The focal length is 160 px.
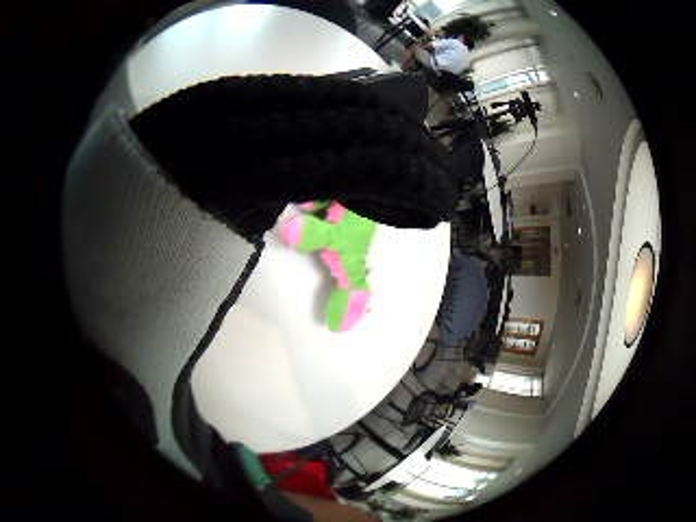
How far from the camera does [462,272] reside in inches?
32.10

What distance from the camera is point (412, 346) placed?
1.275ft

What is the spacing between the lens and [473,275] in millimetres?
843
